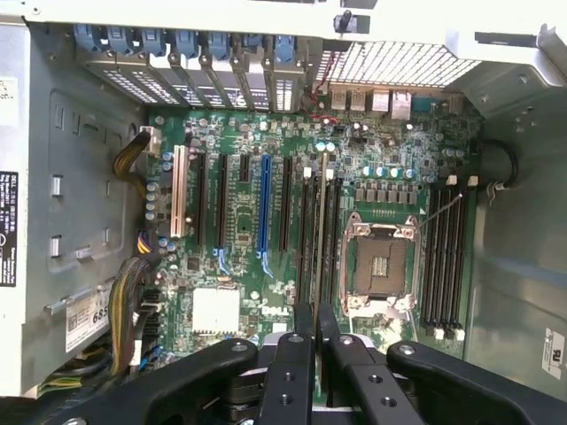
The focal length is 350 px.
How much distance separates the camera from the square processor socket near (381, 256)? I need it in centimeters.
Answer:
33.8 centimetres.
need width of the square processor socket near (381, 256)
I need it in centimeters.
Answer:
4.8 centimetres.
